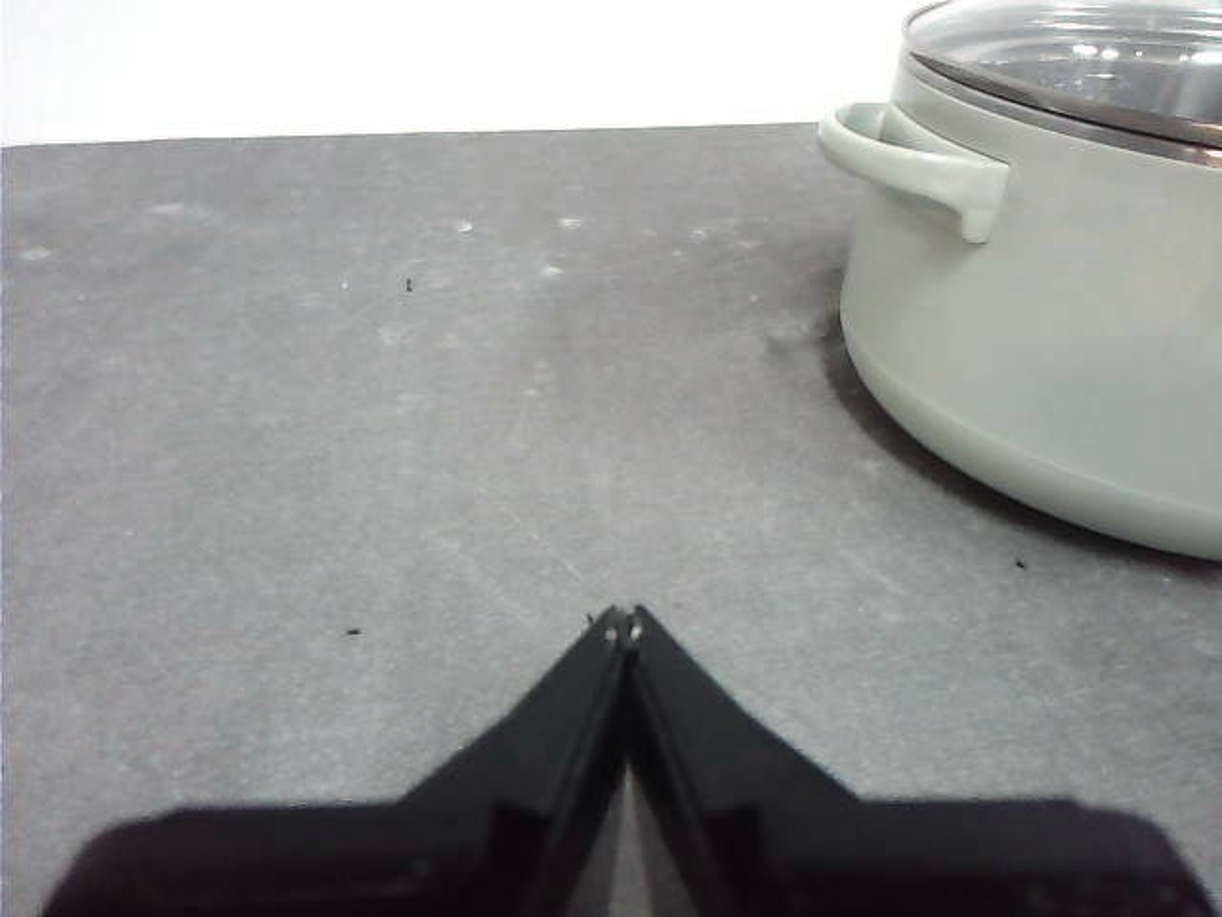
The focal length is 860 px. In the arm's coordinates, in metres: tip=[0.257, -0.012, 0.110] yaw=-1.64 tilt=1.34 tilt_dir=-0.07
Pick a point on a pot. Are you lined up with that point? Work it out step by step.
Pot: at (1033, 295)
Spot straight below the gripper: below the picture
Error right in the picture ≈ 0.124 m
Error up in the picture ≈ 0.151 m
Picture right, in the arm's axes = (cos(yaw), sin(yaw)) = (cos(-1.64), sin(-1.64)) = (-0.069, -0.998)
Picture up, in the arm's axes = (-sin(yaw), cos(yaw)) = (0.998, -0.069)
Move = error right × picture right + error up × picture up = 0.124 × (-0.069, -0.998) + 0.151 × (0.998, -0.069) = (0.142, -0.134) m
Goal = tip + move = (0.257, -0.012) + (0.142, -0.134) = (0.399, -0.146) m
Distance to move = √(0.142² + (-0.134)²) = 0.195 m
Lined up (within 0.02 m)? 0.195 ≥ 0.02, so no
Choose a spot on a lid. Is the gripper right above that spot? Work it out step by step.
Lid: at (1114, 65)
Spot straight below the gripper: below the picture
Error right in the picture ≈ 0.207 m
Error up in the picture ≈ 0.306 m
Picture right, in the arm's axes = (cos(yaw), sin(yaw)) = (cos(-1.64), sin(-1.64)) = (-0.069, -0.998)
Picture up, in the arm's axes = (-sin(yaw), cos(yaw)) = (0.998, -0.069)
Move = error right × picture right + error up × picture up = 0.207 × (-0.069, -0.998) + 0.306 × (0.998, -0.069) = (0.291, -0.228) m
Goal = tip + move = (0.257, -0.012) + (0.291, -0.228) = (0.548, -0.240) m
Distance to move = √(0.291² + (-0.228)²) = 0.370 m
Lined up (within 0.02 m)? 0.370 ≥ 0.02, so no
